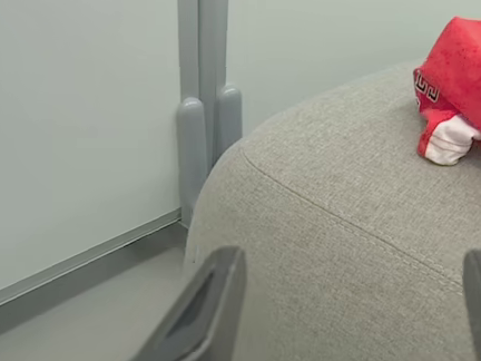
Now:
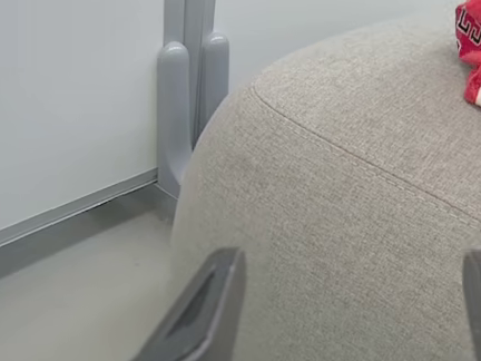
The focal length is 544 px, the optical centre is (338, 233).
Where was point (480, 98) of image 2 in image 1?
[428, 152]
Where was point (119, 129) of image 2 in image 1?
[144, 176]
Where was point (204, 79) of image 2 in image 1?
[219, 128]
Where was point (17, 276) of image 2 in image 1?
[59, 309]
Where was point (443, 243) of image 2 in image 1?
[389, 281]
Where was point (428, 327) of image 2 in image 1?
[379, 352]
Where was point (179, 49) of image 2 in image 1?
[195, 104]
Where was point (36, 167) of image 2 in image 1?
[72, 214]
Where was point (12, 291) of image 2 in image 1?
[55, 322]
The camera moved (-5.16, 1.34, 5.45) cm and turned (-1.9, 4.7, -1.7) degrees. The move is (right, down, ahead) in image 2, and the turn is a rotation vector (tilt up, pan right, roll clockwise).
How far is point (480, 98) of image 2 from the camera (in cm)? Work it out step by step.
Match in image 1: (428, 152)
Lens distortion: small
With the camera's turn undone = (428, 152) rotated by (1.9, -4.7, 1.7) degrees = (386, 136)
Disparity in x = 386 − 480 = -94 px
Pixels from centre = 386 − 338 = 48 px
Depth = (focal length × move right − pixels from centre × move ahead) ÷ disparity = (544 × (-5.16) − 48 × 5.45) ÷ (-94) = (-2807.04 − 261.6) ÷ (-94) = -3068.64 ÷ (-94) = 32.6 cm
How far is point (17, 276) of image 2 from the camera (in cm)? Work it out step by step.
Match in image 1: (59, 309)
Lens distortion: too large to triangulate
Estimated depth ≈ 58.9 cm
